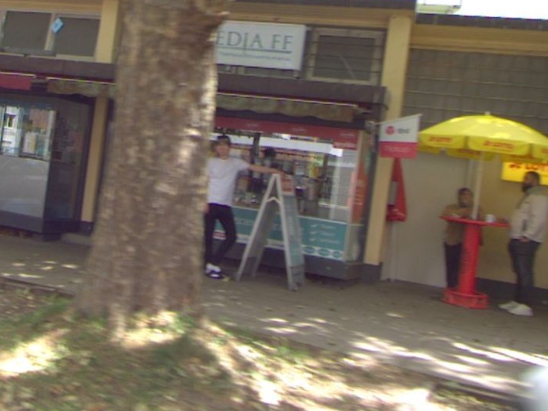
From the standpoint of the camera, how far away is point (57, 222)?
1167cm

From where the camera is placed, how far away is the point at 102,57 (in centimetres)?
1224

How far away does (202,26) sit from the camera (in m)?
5.07

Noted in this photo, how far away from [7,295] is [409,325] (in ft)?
14.0

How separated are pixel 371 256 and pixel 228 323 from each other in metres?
4.64

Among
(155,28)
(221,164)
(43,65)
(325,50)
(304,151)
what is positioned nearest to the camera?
(155,28)

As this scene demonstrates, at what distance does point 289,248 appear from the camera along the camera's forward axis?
9950mm

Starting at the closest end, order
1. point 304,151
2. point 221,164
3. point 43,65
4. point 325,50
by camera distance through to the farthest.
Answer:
point 221,164
point 43,65
point 325,50
point 304,151

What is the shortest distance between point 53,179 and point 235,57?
11.0 ft

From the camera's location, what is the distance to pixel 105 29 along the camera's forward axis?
12211 millimetres

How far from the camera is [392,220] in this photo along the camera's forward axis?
11946 millimetres

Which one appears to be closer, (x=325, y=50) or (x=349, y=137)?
(x=349, y=137)

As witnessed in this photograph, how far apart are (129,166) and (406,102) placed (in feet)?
25.4

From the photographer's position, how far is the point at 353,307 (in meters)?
9.35

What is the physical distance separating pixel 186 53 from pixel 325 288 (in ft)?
19.5

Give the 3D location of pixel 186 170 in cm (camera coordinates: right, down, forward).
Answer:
(-61, -24, 536)

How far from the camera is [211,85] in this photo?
5.37 metres

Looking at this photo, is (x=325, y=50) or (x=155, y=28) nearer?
(x=155, y=28)

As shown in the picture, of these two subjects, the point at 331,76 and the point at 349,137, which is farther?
the point at 331,76

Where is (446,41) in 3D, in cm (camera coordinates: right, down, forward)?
(251, -235, 1207)

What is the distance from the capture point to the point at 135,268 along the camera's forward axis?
526cm

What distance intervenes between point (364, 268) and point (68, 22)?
625cm

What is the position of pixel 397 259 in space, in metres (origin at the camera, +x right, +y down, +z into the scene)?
(1.84, 0.78, 12.35)
